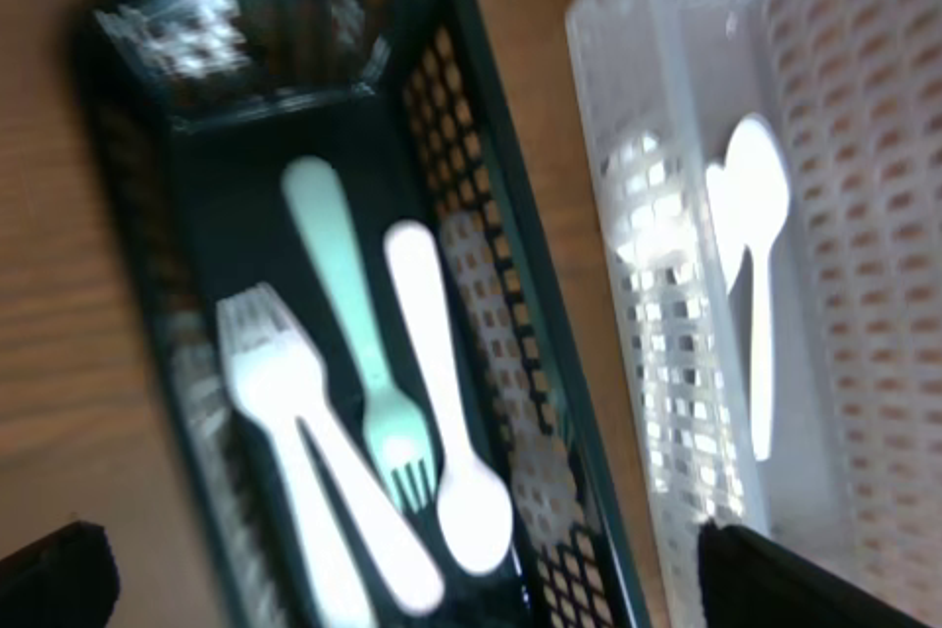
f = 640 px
Relative to where the gripper currently aims, the white perforated basket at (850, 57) lies 21.0 cm to the right and 5.9 cm up.
The axial distance from the jaws to the white perforated basket is 25.0 cm.
The approach depth from the fingertips to the spoon at (475, 503) is about 15.0 cm.
The along-axis distance from the fingertips to the handle at (313, 195) works out to 20.0 cm.
To grasp the handle at (313, 195), the jaws have to slide left.
Distance from the claw tips to the fork at (261, 381) is estimated at 17.9 cm.
